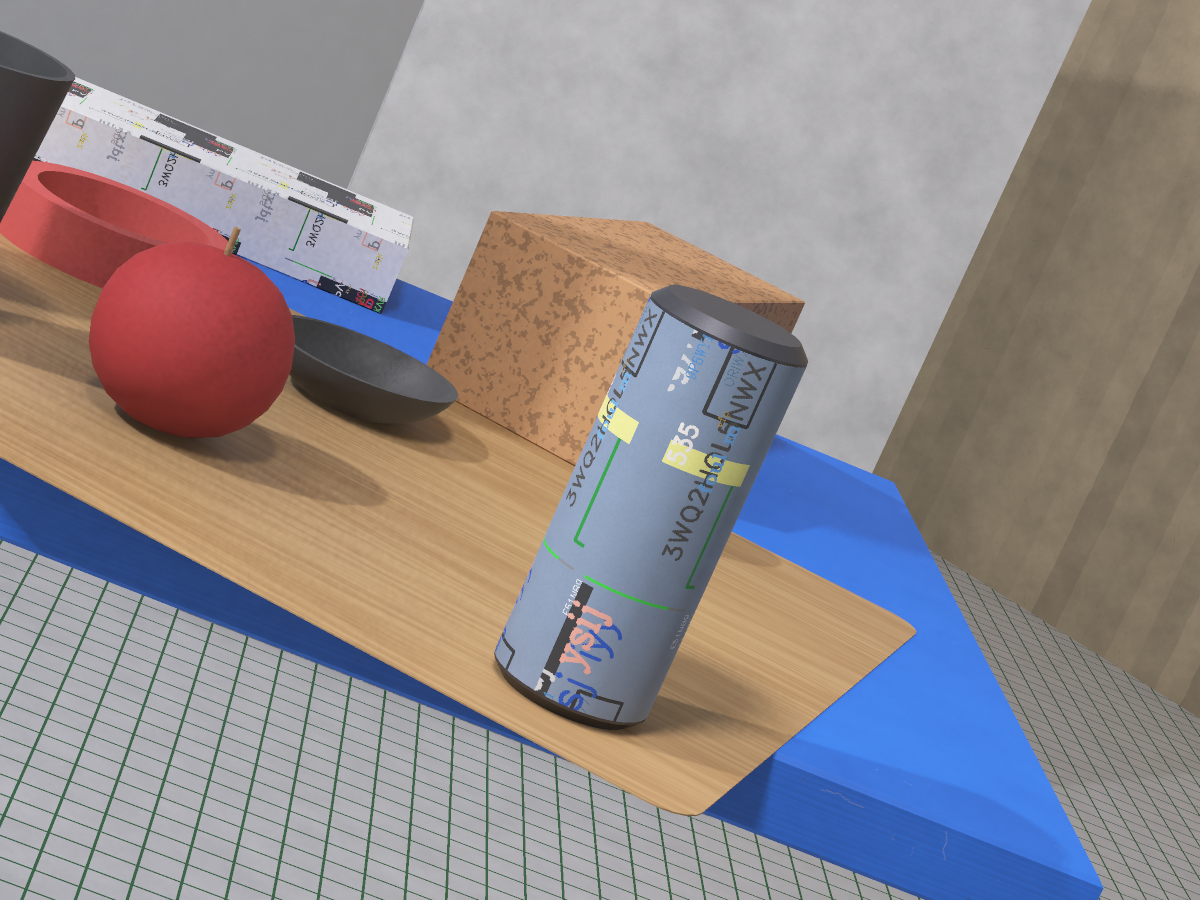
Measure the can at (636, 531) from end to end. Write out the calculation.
Actual span ≈ 13.8 cm
Edge pixels: (555, 712), (739, 306)
Span in the image = √((739 − 555)² + (712 − 306)²) = 446 px
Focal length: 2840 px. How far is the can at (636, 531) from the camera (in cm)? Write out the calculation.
Distance from the camera = focal length × actual span / span in the image = 2840 × 13.8 / 446 = 87.9 cm
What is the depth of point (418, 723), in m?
3.077
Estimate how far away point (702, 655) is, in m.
1.014
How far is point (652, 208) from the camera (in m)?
3.004
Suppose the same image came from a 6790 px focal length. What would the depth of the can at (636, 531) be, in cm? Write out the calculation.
Distance from the camera = focal length × actual span / span in the image = 6790 × 13.8 / 446 = 210.1 cm
